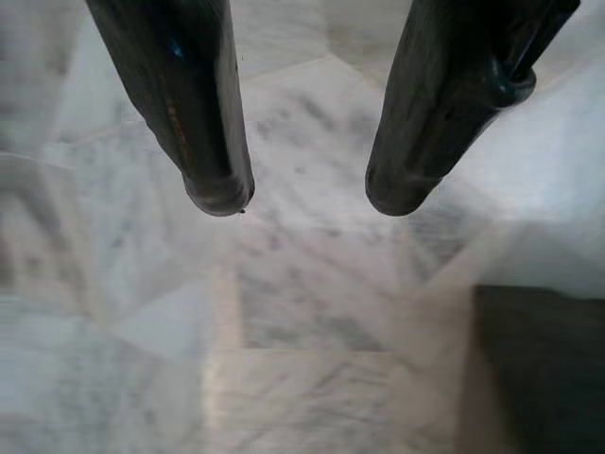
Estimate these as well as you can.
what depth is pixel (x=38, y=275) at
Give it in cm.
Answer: 84.3 cm
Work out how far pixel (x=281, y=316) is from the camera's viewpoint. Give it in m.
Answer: 0.765 m
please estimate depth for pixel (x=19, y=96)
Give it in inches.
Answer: 31.6 in
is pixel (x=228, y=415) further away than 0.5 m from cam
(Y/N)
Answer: Y
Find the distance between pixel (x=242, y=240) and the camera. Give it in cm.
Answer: 73.8 cm
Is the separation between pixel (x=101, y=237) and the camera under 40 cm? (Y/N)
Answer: N
